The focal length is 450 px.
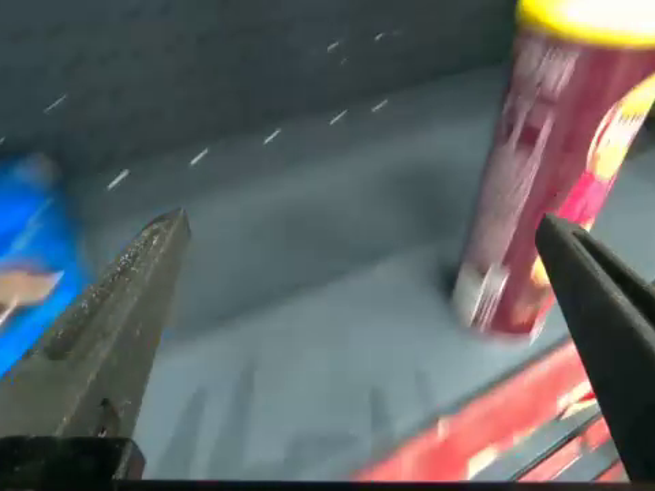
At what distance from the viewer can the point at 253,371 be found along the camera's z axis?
0.279 m

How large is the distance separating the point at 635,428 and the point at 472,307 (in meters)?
0.214

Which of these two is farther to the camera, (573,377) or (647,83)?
(573,377)

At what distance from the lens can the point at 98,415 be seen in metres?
0.074

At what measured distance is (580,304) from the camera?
102mm

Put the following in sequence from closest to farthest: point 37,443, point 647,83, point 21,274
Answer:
point 37,443, point 647,83, point 21,274

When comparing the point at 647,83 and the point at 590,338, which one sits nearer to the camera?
the point at 590,338

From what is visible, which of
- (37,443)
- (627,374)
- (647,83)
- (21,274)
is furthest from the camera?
(21,274)

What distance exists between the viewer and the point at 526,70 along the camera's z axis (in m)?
0.206

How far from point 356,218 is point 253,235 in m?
0.089

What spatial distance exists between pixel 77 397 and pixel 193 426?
0.672 ft

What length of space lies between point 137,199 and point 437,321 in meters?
0.277

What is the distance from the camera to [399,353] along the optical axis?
289 mm

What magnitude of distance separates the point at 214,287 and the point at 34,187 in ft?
0.490

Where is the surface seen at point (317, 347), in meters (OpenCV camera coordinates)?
(-0.007, 0.067, 0.293)

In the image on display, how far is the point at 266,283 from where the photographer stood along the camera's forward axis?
1.082 ft

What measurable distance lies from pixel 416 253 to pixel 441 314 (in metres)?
0.061

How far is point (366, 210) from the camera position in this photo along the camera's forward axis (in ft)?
1.280

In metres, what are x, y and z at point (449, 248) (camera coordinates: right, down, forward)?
(0.098, 0.003, 0.358)

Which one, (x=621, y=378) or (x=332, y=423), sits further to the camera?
(x=332, y=423)

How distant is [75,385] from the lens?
0.070 m

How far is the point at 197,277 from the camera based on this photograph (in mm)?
334

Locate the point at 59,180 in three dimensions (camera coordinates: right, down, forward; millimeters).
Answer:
(-234, -57, 387)
